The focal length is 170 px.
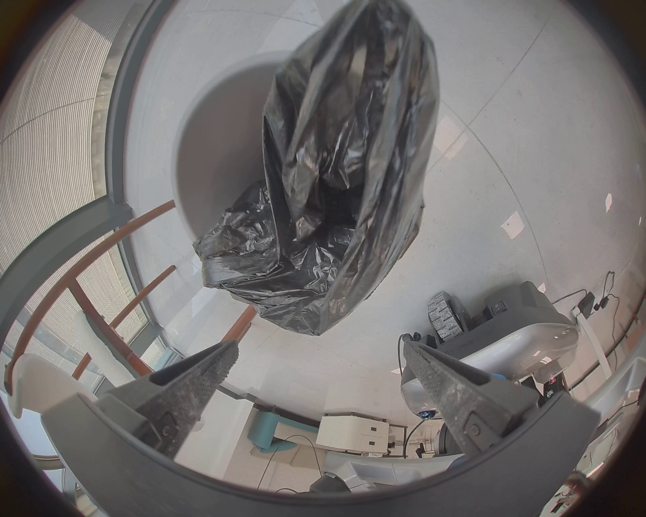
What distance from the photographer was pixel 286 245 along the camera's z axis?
153mm

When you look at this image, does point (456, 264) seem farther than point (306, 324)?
Yes

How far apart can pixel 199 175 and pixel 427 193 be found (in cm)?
36.8

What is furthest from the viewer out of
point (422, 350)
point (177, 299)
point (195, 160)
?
point (177, 299)

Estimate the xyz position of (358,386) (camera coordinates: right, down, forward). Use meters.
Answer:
(0.207, 0.739, 0.856)

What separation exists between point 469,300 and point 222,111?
0.638m

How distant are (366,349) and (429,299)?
0.330 meters

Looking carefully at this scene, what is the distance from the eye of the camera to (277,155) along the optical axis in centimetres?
10.5

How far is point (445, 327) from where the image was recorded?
326 mm

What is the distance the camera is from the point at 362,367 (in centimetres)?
70.5

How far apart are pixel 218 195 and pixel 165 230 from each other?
1.886ft

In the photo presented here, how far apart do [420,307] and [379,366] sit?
16.13 inches

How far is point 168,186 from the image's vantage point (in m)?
0.401

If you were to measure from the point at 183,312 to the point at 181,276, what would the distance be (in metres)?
0.434

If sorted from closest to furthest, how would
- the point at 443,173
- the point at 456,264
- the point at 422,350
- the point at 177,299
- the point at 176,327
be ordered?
1. the point at 422,350
2. the point at 443,173
3. the point at 456,264
4. the point at 177,299
5. the point at 176,327

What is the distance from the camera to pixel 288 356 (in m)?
0.800

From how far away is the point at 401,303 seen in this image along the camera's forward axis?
457 millimetres

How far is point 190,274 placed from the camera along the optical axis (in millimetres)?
612

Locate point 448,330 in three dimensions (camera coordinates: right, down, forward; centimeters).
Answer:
(28.4, 16.1, 32.1)

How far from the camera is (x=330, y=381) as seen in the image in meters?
0.883

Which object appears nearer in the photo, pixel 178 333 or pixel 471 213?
pixel 471 213

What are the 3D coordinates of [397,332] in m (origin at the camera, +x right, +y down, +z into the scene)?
(0.248, 0.244, 0.526)

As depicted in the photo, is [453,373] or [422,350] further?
[422,350]
